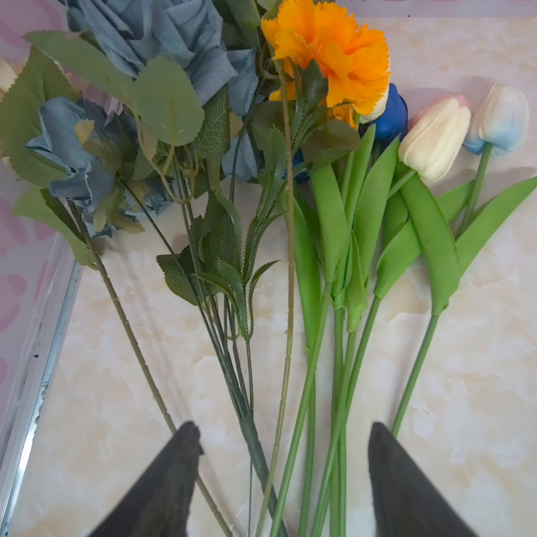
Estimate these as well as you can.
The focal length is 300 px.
Since the long green leaf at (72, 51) won't move, the orange marigold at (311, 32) must go to the left in the image to meet it.
Along the image's vertical axis, the orange marigold is displaced from the bright blue single-stem rose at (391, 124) in this direction: up.
On the horizontal axis of the image, the gripper is positioned relative to the bright blue single-stem rose on the left.
The depth of the long green leaf relative to the bright blue single-stem rose, from the camera's perspective: closer.
